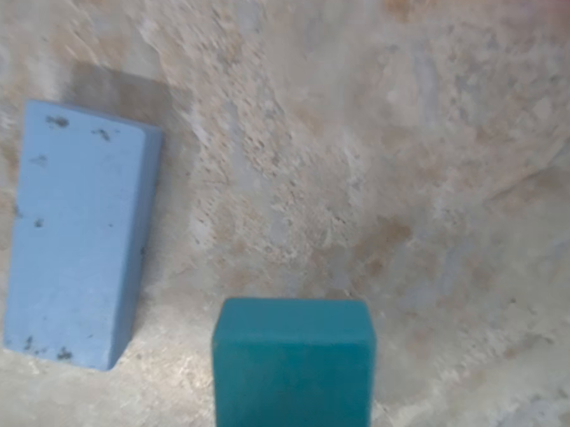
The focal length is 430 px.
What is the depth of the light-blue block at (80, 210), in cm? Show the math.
Actual size ≈ 5.8 cm
Edge pixels: (58, 361), (96, 112)
Size in pixels = √((96 − 58)² + (361 − 112)²) = 252 px
Distance = focal length × actual size / size in pixels = 430 × 5.8 / 252 = 9.9 cm
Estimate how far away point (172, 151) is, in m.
0.11
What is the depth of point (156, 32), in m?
0.10
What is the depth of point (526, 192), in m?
0.11
